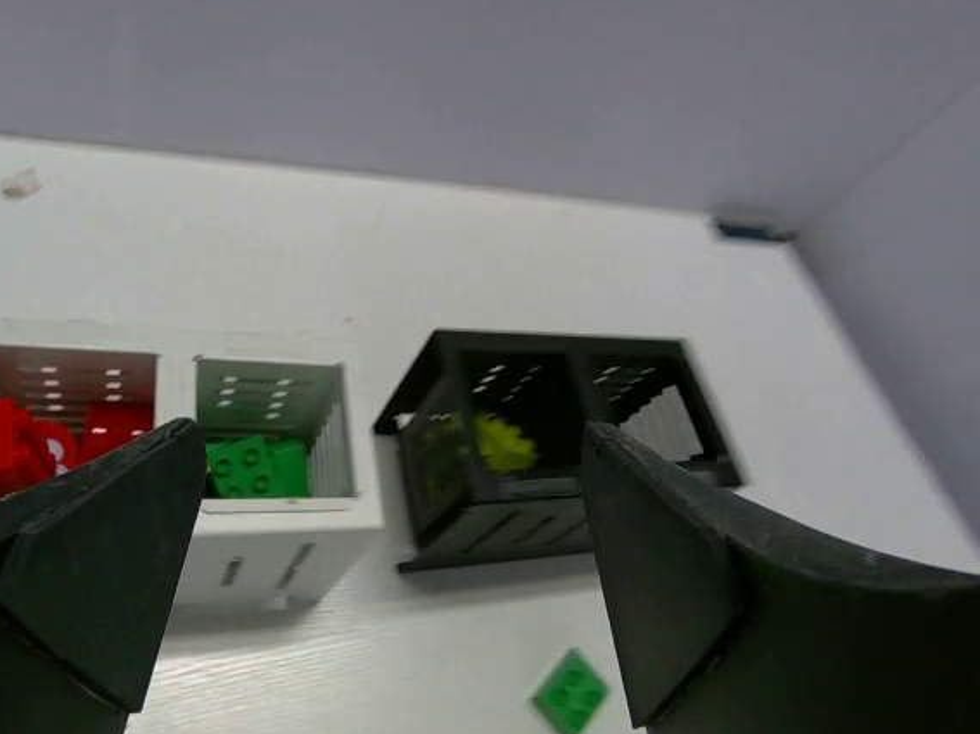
Vertical direction of the black container near 586,387 from the small square green lego near 571,695 in the frame: up
In the frame, the white box near 275,551 relative to the black container near 586,387 is on the left.
compared to the small square green lego near 571,695, the white box near 275,551 is more to the left in this shot.
In this shot, the vertical image direction of the white box near 275,551 with respect to the black container near 586,387 is down.
